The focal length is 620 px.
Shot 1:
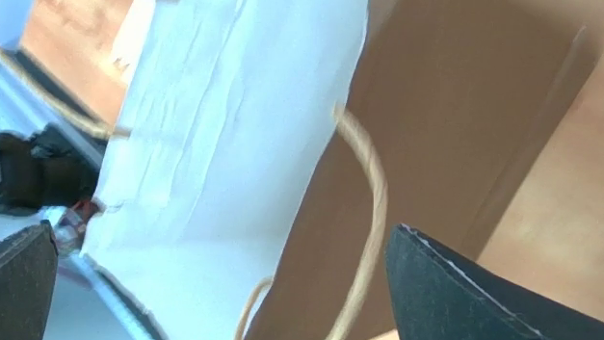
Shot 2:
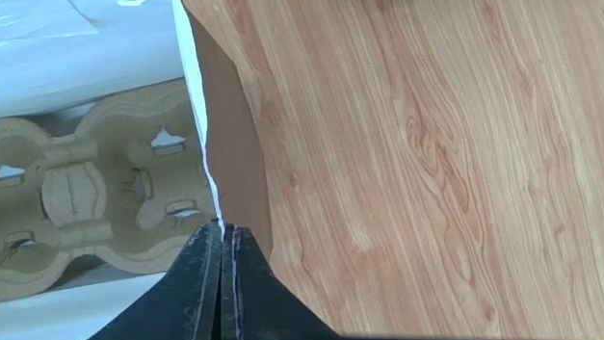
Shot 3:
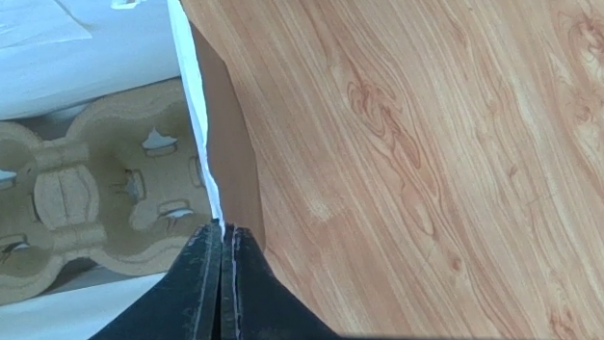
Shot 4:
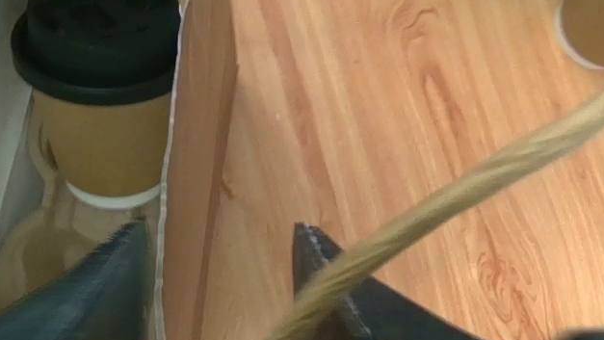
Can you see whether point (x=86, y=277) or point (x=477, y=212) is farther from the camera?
point (x=477, y=212)
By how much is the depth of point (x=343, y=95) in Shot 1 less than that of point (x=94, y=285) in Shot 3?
0.137 m
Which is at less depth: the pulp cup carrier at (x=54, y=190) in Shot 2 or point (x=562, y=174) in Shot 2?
the pulp cup carrier at (x=54, y=190) in Shot 2
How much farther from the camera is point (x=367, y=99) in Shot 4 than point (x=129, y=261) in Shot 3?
0.063 m
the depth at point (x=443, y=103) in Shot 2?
about 0.474 m
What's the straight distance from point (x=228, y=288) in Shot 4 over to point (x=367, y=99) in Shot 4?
about 0.155 m
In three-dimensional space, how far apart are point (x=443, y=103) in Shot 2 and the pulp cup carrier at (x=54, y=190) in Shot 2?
about 0.283 m
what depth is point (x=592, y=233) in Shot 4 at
about 0.443 m
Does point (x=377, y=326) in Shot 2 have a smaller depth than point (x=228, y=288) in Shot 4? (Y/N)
N
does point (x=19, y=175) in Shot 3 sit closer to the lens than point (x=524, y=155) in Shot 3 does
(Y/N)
Y
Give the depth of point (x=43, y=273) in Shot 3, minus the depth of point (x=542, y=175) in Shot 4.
-0.085 m
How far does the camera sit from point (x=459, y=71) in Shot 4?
about 0.440 m
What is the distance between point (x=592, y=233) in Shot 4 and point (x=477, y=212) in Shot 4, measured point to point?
about 0.080 m
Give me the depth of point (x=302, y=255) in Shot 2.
about 0.453 m
